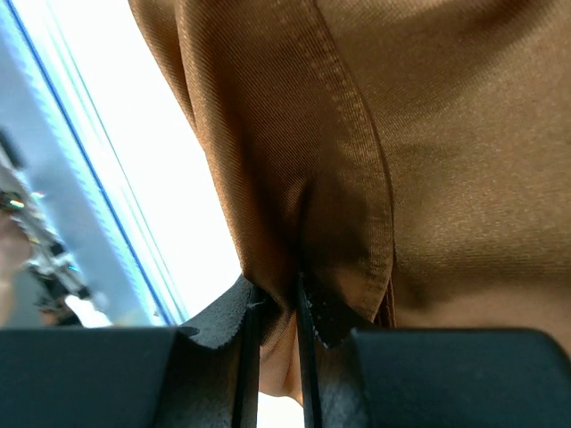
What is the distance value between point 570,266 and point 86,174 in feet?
1.111

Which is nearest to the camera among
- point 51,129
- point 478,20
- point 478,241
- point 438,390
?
point 438,390

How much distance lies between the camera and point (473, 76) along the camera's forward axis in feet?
0.254

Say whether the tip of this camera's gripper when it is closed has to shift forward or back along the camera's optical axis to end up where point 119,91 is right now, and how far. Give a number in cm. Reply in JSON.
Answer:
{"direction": "forward", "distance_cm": 4.5}

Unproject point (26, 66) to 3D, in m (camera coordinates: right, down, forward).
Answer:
(-0.206, -0.119, 0.275)

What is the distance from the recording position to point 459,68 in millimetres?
78

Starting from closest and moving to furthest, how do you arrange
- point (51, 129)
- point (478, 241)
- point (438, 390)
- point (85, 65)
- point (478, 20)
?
point (438, 390) → point (478, 20) → point (478, 241) → point (85, 65) → point (51, 129)

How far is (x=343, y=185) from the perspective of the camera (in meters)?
0.108

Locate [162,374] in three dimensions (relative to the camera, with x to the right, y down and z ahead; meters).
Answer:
(-0.011, 0.015, 0.033)

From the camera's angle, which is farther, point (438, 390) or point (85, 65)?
point (85, 65)

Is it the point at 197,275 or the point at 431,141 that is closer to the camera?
the point at 431,141

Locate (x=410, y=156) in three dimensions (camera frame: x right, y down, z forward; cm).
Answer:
(3.4, -1.6, 9.3)

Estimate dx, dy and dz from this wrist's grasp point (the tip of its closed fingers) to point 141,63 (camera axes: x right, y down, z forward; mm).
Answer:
(-65, -92, 15)

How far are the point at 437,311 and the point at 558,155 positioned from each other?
2.31 inches

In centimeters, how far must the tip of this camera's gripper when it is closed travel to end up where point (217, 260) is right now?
7.3

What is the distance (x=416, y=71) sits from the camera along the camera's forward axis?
0.269ft

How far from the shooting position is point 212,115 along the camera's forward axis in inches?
4.05

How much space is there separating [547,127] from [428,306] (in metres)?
0.062

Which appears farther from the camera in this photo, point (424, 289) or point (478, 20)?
point (424, 289)

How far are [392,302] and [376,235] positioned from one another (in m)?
0.026

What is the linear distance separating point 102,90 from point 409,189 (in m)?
0.198

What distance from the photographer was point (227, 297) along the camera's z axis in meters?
0.100

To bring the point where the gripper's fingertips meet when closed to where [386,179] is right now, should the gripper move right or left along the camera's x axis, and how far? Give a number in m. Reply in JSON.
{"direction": "right", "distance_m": 0.031}

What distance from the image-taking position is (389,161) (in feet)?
0.315

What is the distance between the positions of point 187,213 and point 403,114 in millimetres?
150

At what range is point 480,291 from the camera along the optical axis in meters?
0.101

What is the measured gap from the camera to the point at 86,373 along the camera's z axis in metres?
0.031
